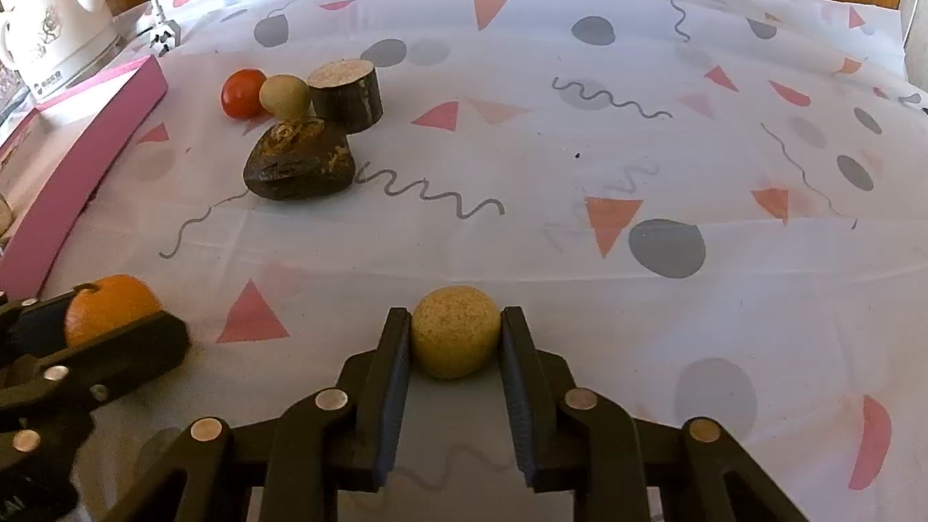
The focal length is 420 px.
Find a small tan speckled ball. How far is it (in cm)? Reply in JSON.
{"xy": [455, 342], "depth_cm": 10.4}
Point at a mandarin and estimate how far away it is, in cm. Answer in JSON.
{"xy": [107, 302], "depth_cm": 9.3}
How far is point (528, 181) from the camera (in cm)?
16.6
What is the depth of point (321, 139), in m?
0.16
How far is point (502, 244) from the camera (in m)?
0.14
